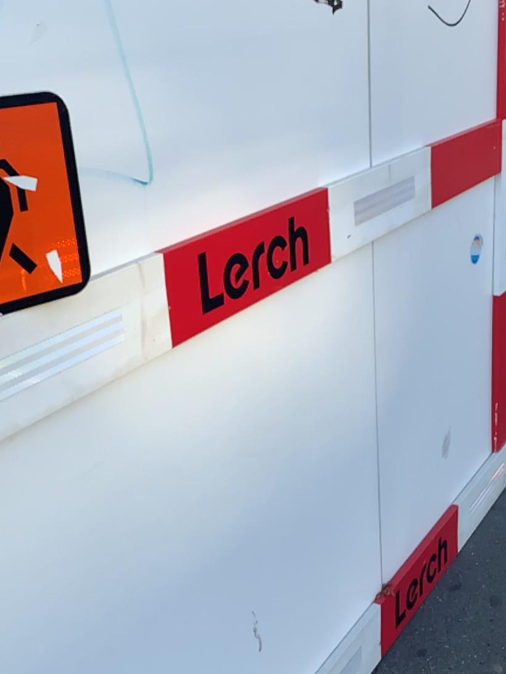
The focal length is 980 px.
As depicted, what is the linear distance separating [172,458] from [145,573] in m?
0.18

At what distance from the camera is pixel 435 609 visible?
2.42 metres

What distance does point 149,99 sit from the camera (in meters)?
1.37

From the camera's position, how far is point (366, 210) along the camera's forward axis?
200 centimetres

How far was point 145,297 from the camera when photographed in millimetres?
1410

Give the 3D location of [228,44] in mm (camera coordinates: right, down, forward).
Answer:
(-39, -457, 1524)

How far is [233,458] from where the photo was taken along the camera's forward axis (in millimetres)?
1698

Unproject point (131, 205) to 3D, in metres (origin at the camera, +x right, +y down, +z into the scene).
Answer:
(-0.17, -0.18, 1.35)

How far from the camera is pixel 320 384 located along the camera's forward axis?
1.94m

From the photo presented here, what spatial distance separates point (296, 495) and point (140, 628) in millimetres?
487

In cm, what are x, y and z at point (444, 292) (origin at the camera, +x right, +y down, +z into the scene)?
(48, -11, 241)

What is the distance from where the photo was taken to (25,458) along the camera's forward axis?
4.14 feet

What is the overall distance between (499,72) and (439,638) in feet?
4.72

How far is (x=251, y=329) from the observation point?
5.56ft

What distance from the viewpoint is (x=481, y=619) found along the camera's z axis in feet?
7.79

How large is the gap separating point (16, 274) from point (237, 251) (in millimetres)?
510
